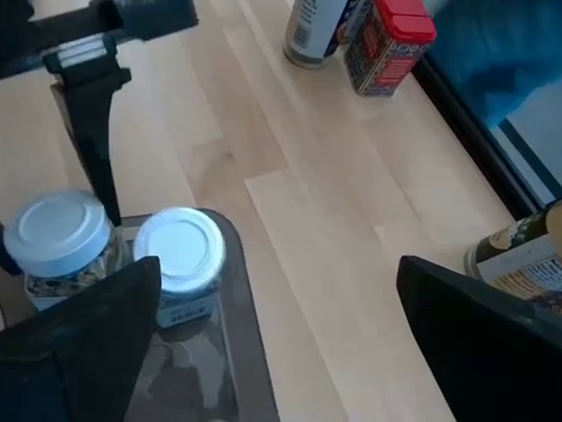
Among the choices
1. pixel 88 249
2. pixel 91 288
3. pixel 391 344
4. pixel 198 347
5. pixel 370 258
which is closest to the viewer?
pixel 91 288

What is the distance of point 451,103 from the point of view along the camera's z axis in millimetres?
425

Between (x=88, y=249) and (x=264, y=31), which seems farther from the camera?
(x=264, y=31)

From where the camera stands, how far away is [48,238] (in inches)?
6.35

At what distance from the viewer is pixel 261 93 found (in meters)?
0.390

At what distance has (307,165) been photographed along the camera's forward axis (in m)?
0.365

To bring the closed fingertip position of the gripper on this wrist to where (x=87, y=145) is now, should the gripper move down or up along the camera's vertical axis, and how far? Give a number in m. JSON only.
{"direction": "up", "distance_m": 0.048}

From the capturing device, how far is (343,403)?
28.2cm

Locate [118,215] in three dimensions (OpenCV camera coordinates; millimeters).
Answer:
(-83, 2, 189)

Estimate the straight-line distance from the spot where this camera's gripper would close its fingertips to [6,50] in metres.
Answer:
0.125

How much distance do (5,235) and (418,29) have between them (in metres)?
0.361

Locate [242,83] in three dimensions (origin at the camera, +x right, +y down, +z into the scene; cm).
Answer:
(-3.9, -13.0, 39.0)

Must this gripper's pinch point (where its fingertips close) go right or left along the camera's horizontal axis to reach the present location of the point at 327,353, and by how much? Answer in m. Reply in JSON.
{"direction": "right", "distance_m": 0.034}

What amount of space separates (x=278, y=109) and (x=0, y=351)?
35.6 cm

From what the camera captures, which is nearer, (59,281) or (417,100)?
(59,281)

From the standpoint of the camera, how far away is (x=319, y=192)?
355mm

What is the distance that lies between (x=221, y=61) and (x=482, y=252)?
0.307 metres

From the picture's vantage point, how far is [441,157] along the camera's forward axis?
1.338 feet

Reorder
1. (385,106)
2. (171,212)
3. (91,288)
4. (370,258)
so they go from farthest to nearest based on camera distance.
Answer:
(385,106) > (370,258) > (171,212) > (91,288)

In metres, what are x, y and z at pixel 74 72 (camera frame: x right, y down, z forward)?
(-0.083, -0.056, 0.146)

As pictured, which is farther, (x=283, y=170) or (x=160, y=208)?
(x=283, y=170)

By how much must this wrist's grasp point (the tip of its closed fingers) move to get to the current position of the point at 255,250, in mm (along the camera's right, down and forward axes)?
(-22, 14, 207)

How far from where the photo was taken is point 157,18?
5.88 inches

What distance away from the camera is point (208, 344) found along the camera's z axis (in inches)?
10.83

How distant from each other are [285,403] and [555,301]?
0.237 meters

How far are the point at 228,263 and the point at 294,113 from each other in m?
0.172

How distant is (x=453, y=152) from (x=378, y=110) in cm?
8.9
